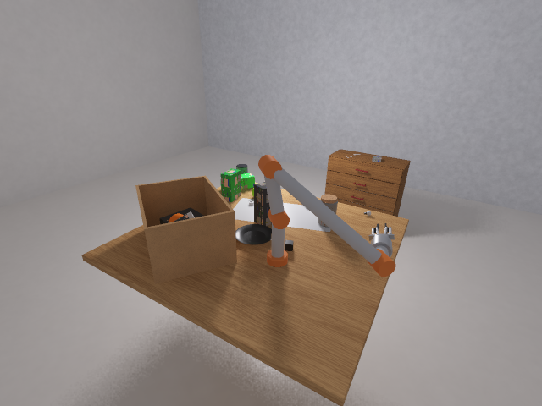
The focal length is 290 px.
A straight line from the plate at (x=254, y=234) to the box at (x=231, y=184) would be 0.38 m long.
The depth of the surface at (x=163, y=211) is 1.33 m.
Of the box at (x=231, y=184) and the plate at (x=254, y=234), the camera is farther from the box.
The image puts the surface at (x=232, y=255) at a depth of 1.11 m.
